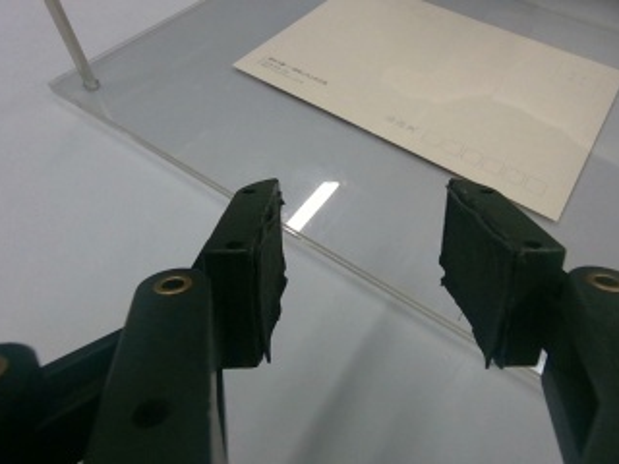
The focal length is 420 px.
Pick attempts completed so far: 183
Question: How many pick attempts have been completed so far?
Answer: 183 pick attempts

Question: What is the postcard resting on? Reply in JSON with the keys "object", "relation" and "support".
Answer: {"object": "postcard", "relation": "on", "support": "clear plastic sheet"}

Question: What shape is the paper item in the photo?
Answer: It is rectangular.

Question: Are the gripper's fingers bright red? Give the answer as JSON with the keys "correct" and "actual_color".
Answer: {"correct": false, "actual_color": "black"}

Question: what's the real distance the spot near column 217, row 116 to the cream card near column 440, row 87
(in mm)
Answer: 120

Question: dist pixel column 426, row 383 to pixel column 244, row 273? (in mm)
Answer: 87

